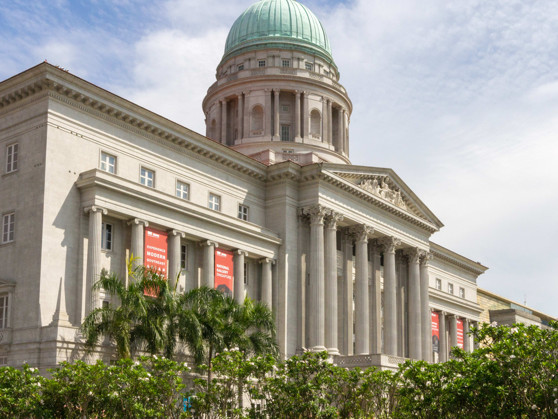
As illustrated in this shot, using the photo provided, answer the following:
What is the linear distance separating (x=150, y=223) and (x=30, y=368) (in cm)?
1900

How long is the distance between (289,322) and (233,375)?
82.4 feet

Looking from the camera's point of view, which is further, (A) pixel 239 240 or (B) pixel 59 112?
(A) pixel 239 240

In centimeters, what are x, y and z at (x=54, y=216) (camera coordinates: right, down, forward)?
(-1194, 34, 4253)

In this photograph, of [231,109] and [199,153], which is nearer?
[199,153]

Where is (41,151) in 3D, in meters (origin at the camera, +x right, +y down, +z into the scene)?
(-12.80, -3.15, 43.02)

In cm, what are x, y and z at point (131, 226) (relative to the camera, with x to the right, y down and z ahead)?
(-852, 100, 4610)

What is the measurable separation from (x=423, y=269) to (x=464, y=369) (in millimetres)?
40168

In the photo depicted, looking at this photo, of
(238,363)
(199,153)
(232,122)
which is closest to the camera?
(238,363)

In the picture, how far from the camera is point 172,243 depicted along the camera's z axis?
48008mm

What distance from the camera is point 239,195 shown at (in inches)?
2206

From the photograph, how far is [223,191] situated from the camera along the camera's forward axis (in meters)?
54.7

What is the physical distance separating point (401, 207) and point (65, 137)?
100 ft

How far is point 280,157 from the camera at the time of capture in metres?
67.9

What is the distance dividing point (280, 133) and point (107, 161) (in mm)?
29622

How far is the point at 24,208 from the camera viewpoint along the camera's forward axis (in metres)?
43.0

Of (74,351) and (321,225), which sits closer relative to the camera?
(74,351)

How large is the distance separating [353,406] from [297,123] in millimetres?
45103

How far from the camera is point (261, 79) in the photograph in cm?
7576

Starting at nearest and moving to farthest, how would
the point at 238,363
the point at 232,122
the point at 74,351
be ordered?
the point at 238,363, the point at 74,351, the point at 232,122

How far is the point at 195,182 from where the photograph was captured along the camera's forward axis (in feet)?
172

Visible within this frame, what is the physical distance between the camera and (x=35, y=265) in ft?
136

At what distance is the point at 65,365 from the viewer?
2863 cm
